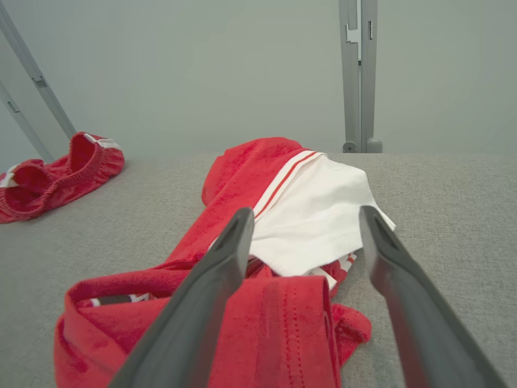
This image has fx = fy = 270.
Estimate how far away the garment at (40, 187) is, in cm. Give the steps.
Actual span ≈ 7.1 cm
Opposite edges: (27, 160), (51, 209)
Span in pixels = √((51 - 27)² + (209 - 160)²) = 55 px
Depth = focal length × actual span / span in pixels = 270 × 7.1 / 55 = 34.9 cm
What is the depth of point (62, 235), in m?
0.298
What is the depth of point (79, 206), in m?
0.350
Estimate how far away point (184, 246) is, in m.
0.195
